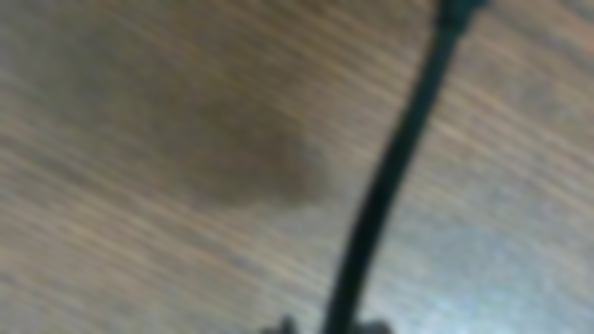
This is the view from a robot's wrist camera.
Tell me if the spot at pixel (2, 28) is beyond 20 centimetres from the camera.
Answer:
No.
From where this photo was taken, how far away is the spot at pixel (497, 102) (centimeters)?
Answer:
I'd say 12.3 centimetres.
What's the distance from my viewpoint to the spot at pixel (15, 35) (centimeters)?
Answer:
Estimated at 11.7 centimetres.
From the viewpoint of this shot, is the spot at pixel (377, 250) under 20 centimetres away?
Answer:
Yes.
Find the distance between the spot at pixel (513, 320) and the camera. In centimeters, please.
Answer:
Around 13.2 centimetres.
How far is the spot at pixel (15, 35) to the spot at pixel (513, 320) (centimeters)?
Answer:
Looks like 12.0 centimetres.
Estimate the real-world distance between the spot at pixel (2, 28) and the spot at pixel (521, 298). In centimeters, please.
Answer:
Around 12.2 centimetres.
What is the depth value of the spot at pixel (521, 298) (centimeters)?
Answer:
13.2 centimetres or so.
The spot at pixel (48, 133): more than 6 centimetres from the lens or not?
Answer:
Yes.
